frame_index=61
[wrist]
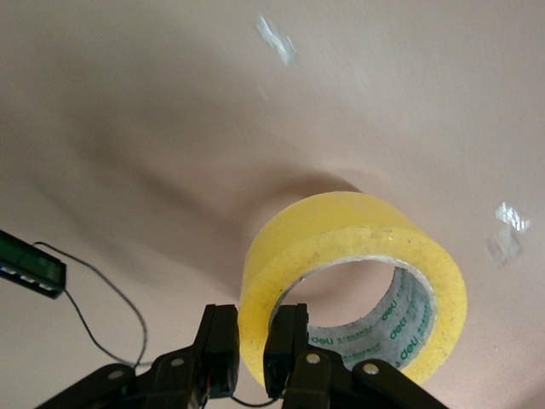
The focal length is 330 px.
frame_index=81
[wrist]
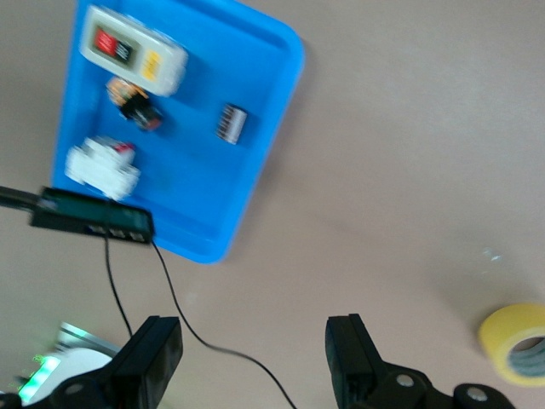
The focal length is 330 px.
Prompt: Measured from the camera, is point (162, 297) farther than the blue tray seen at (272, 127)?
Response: yes

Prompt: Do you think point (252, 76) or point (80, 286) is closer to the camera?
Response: point (252, 76)

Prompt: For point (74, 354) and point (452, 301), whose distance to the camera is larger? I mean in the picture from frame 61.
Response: point (74, 354)

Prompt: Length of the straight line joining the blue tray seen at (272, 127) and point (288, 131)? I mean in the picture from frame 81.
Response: 1.3 inches

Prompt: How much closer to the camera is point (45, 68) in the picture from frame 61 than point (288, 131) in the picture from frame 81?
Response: 9.4 inches

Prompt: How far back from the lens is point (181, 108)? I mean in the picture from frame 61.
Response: 8.0 inches

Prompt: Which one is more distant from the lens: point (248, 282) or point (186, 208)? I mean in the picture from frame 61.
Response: point (186, 208)

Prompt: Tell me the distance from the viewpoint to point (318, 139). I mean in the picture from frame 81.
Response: 16.8 inches

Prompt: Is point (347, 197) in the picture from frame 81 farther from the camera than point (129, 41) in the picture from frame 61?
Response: yes

